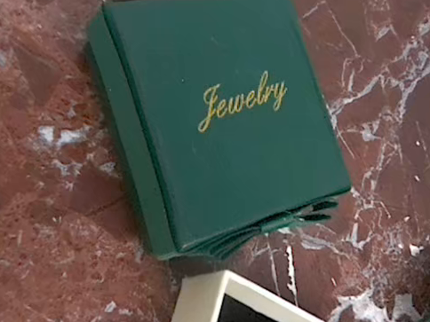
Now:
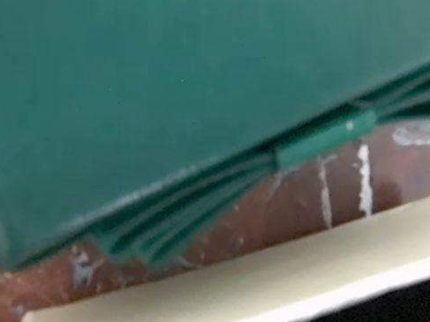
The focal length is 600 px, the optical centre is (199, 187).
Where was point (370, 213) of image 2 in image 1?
[293, 282]
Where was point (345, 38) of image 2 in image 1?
[282, 189]
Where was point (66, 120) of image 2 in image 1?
[200, 206]
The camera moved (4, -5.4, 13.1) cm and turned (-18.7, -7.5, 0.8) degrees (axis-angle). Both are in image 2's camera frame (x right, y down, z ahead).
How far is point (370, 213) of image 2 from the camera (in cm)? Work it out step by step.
Match in image 1: (293, 282)
Lens distortion: small, but non-square pixels can throw off triangulation
Estimated depth: about 12.2 cm
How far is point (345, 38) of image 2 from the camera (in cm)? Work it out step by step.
Match in image 1: (282, 189)
Lens distortion: small, but non-square pixels can throw off triangulation
Estimated depth: about 7.5 cm
